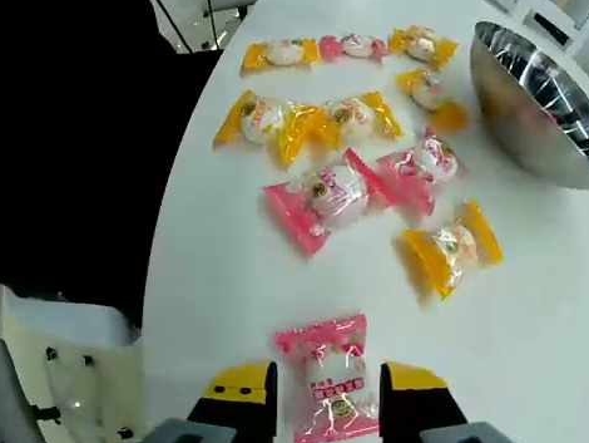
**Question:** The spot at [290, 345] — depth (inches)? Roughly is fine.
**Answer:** Approx. 5 inches

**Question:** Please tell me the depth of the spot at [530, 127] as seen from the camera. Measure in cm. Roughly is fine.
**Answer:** Approx. 12 centimetres

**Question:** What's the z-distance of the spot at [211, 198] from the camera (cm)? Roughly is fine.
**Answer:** Approx. 18 centimetres

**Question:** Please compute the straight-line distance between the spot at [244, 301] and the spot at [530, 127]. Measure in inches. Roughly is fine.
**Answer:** Approx. 9 inches

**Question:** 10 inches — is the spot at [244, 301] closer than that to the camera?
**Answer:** Yes

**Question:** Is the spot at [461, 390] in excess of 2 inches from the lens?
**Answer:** Yes

